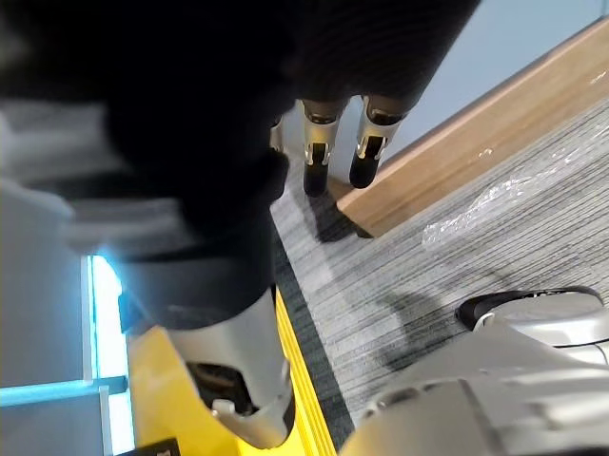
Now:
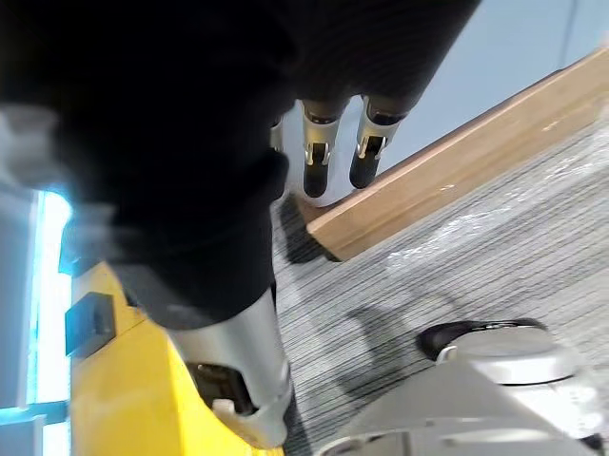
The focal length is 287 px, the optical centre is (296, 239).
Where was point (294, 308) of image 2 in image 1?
[327, 286]
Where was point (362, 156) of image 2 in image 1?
on the gripper
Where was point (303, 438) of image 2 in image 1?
[342, 408]
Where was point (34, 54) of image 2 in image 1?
on the gripper
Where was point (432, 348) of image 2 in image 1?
[471, 318]
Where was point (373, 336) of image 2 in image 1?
[409, 310]
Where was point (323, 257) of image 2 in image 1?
[354, 235]
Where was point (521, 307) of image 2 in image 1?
[571, 274]
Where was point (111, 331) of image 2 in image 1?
hidden
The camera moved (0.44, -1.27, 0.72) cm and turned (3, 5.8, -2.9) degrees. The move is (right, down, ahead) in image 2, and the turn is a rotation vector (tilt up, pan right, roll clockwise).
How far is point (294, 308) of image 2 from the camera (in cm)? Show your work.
In image 1: (327, 286)
Lens distortion: small
Without the rotation = (327, 286) rotated by (-3, -5.8, 2.9) degrees = (295, 302)
Disparity in y = 302 - 308 = -6 px, too small to triangulate
Depth by eye ~ 63.1 cm
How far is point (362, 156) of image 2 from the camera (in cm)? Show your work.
In image 1: it moves with the camera, so can't triangulate
Depth by eye ~ 14.5 cm
